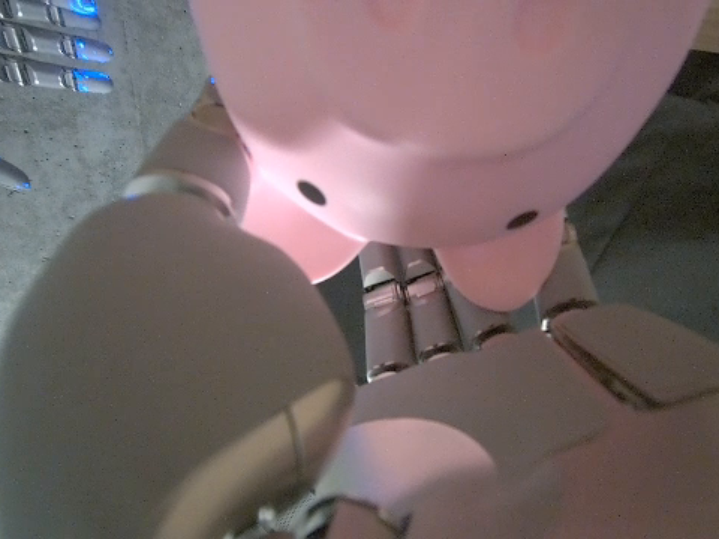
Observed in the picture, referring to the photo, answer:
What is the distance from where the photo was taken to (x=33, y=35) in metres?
0.294

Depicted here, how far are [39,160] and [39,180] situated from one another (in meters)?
0.034

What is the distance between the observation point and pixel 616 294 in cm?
49.8

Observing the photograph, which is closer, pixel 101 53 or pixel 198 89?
pixel 101 53

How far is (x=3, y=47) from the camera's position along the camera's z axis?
11.20 inches

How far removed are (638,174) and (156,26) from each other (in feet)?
3.161

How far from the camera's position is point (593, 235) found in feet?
1.638

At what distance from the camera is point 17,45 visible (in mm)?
289

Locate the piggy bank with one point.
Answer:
(444,104)

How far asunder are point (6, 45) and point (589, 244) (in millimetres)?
685

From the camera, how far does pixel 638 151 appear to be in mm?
442

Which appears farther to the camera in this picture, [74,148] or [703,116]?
[74,148]

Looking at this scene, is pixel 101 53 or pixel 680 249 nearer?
pixel 101 53

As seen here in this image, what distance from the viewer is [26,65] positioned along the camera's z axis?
0.297 meters

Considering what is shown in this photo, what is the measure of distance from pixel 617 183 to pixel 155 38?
3.102ft

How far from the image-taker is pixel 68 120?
72.1 cm

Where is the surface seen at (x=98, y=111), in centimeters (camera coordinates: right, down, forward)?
(-53.0, -29.7, 75.2)

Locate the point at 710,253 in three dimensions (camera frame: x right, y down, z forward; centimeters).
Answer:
(48.9, -2.0, 41.6)
